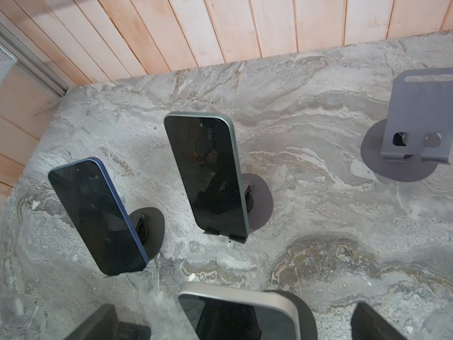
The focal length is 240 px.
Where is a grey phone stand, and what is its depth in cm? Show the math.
Pixel: (407, 142)
Edges: (398, 180), (426, 69)
Size in pixels = √((426 − 398)² + (180 − 69)²) = 114 px
Physical size ≈ 11.7 cm
Depth = focal length × physical size / size in pixels = 240 × 11.7 / 114 = 24.6 cm
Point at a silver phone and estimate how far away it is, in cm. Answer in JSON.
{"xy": [244, 323], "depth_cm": 14.1}
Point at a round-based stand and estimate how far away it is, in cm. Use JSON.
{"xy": [147, 219], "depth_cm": 38.0}
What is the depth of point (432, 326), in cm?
22.5
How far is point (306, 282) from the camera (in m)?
0.274
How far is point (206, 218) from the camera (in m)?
0.289
